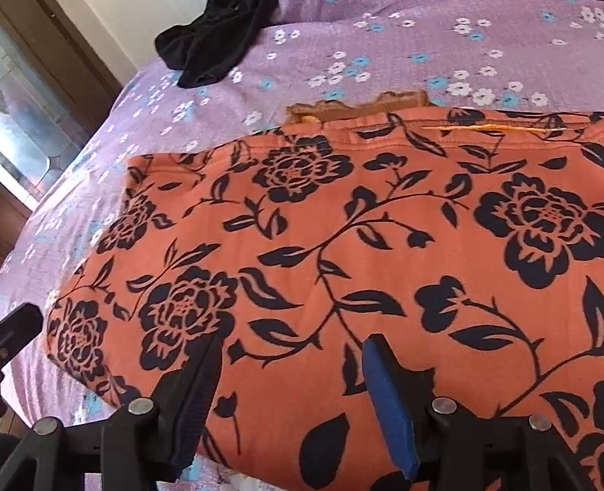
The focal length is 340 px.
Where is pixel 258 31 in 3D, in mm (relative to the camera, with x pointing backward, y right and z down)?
(-546, -78, -405)

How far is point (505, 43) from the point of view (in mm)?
296

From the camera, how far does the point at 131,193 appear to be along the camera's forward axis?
336 millimetres

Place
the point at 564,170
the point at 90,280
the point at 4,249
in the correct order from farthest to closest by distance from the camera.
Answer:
the point at 4,249
the point at 90,280
the point at 564,170

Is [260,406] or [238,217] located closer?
[260,406]

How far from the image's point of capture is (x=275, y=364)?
0.15 metres

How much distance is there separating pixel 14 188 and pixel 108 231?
2.935 feet

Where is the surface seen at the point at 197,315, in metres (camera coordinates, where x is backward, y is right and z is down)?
(-0.189, -0.061, 0.041)

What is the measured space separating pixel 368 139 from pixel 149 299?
19.6cm

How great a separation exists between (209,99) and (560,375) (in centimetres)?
55.0

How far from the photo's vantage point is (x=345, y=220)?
0.20 m

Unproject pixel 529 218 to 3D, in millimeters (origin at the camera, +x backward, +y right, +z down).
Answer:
(-149, 120, -14)

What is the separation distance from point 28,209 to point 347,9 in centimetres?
106.2

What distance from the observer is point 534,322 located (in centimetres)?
12.0

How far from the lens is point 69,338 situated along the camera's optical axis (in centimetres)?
21.5

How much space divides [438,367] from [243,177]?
19.6cm

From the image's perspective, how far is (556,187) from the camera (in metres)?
0.16

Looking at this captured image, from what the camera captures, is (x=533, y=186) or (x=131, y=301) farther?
(x=131, y=301)

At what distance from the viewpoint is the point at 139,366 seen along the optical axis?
0.18m

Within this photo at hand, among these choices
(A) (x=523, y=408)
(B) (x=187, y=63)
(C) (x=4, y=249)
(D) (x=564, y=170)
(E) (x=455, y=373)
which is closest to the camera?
(A) (x=523, y=408)

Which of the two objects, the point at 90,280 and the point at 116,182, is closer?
the point at 90,280

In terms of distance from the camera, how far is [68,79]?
0.90 m

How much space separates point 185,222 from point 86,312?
0.357 ft
